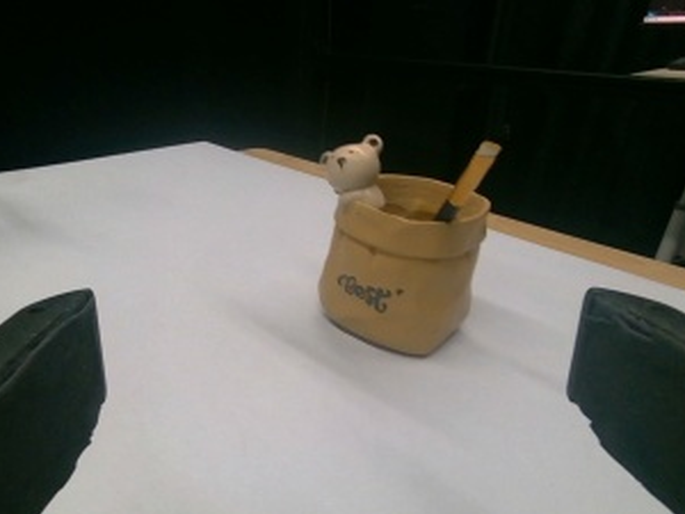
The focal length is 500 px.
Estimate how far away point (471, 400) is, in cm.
23.3
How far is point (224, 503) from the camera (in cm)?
18.0
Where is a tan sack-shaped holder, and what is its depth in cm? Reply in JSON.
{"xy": [398, 266], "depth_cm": 24.1}
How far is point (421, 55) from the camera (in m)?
1.60
